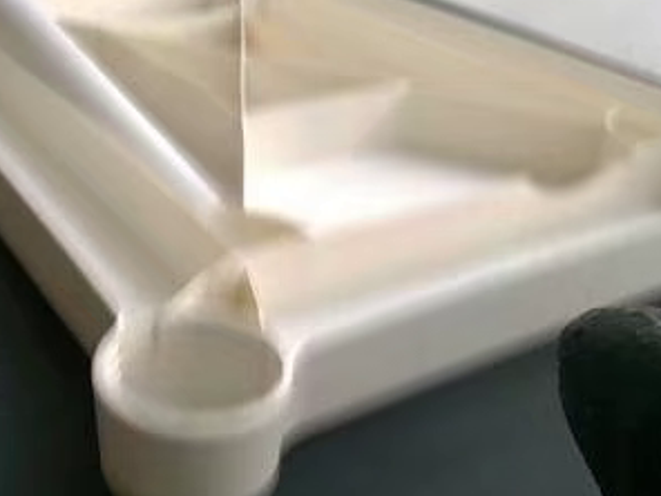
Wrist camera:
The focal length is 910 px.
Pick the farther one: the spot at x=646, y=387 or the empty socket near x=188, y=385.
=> the empty socket near x=188, y=385
